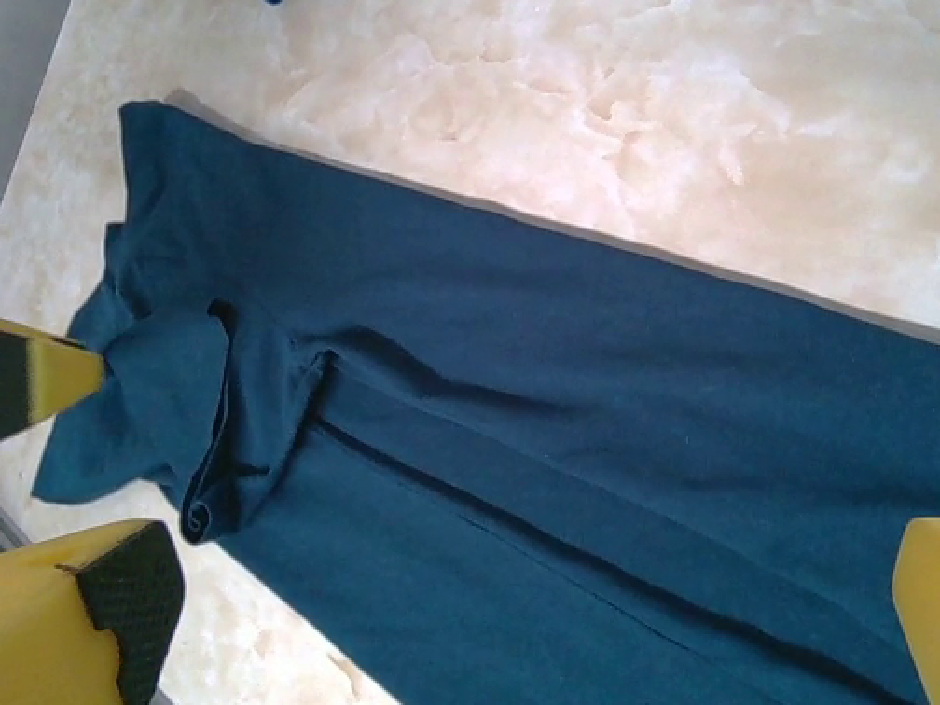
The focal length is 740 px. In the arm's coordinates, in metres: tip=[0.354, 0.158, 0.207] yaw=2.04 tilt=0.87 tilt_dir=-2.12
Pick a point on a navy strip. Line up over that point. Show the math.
Navy strip: pixel (590, 442)
Going straight down, the gripper lands at: (829, 503)
Offset right in the image ≈ -0.090 m
Offset up in the image ≈ 0.023 m
Image right, in the arm's axes = (cos(yaw), sin(yaw)) = (cos(2.04), sin(2.04)) = (-0.452, 0.892)
Image up, in the arm's axes = (-sin(yaw), cos(yaw)) = (-0.892, -0.452)
Move = offset right × image right + offset up × image up = -0.090 × (-0.452, 0.892) + 0.023 × (-0.892, -0.452) = (0.020, -0.091) m
Goal = tip + move = (0.354, 0.158) + (0.020, -0.091) = (0.374, 0.067) m
Length of the move = √(0.020² + (-0.091)²) = 0.093 m
Already lined up (within 0.02 m)? 0.093 ≥ 0.02, so no
